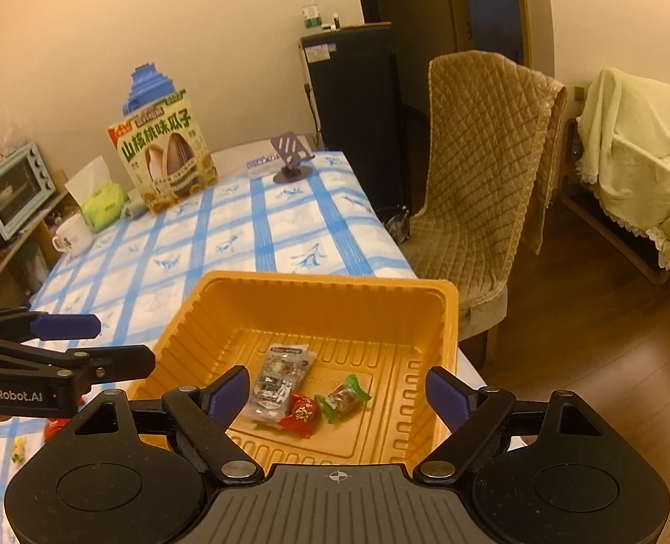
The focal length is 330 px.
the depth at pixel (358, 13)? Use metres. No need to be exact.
1.07 m
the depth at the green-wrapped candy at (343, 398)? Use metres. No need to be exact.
0.28 m
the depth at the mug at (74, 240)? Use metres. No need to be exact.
0.66 m
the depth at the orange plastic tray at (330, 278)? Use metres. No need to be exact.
0.33 m
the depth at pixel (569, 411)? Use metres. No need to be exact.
0.07 m
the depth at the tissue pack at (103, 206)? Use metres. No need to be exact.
0.75 m
